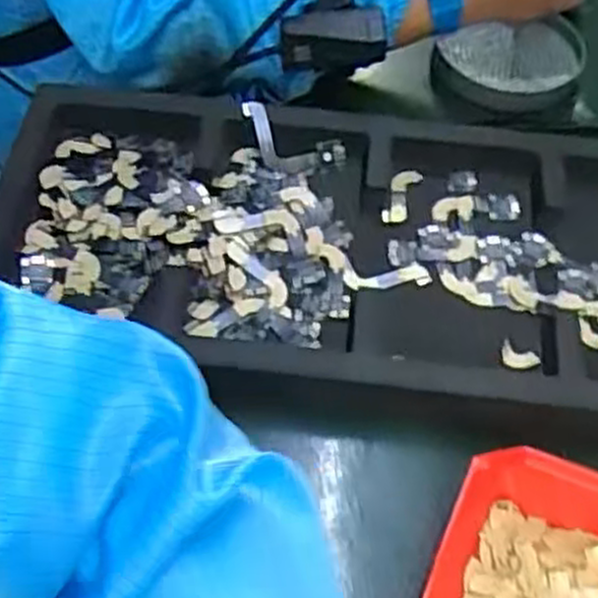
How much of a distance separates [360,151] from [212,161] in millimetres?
104

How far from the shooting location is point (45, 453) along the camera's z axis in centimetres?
23.4

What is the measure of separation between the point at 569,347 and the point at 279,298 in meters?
0.176

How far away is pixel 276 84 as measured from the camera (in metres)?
0.607

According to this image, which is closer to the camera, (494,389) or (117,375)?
(117,375)

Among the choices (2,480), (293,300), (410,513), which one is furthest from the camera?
(293,300)

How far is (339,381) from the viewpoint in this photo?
439 mm

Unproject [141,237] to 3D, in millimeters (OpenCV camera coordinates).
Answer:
(-103, -38, 514)

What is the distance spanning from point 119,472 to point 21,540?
0.122ft

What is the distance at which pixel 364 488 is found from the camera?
0.436m

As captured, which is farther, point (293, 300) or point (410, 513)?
point (293, 300)

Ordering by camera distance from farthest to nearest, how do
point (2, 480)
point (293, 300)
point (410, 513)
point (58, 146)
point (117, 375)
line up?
point (58, 146) → point (293, 300) → point (410, 513) → point (117, 375) → point (2, 480)

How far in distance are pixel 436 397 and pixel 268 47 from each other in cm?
28.3

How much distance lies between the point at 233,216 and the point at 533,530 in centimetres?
27.1

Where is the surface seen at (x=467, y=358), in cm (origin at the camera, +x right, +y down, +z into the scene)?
(9.6, 3.6, 45.9)

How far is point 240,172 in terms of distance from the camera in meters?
0.560

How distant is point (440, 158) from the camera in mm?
583

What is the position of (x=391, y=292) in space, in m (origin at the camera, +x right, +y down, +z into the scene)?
(0.058, -0.001, 0.511)

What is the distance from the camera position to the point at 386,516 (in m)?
0.431

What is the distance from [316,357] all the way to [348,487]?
76 mm

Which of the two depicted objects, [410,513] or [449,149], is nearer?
[410,513]

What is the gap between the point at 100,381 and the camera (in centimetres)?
25.4

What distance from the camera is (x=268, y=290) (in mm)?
500
